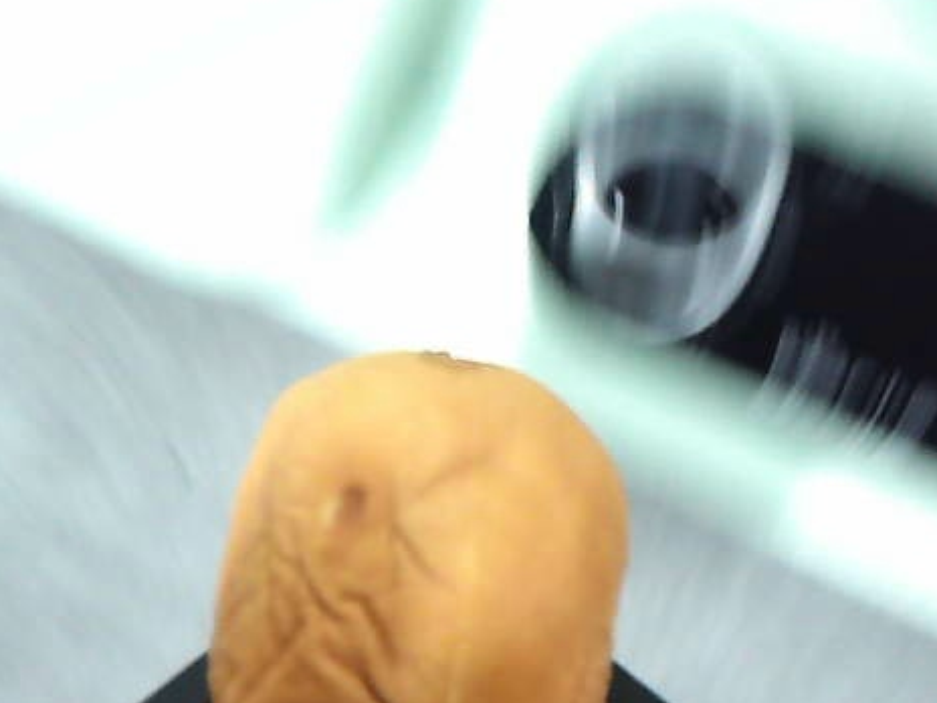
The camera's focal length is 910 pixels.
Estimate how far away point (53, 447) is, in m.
0.280
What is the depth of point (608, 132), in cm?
16.8
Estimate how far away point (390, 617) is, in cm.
9.2
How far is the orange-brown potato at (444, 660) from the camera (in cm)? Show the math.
Actual size ≈ 4.3 cm
Opposite edges: (217, 632), (605, 681)
Size in pixels = sqrt((605 - 217)^2 + (681 - 632)^2) = 391 px
Depth = focal length * actual size / size in pixels = 910 * 4.3 / 391 = 10.0 cm
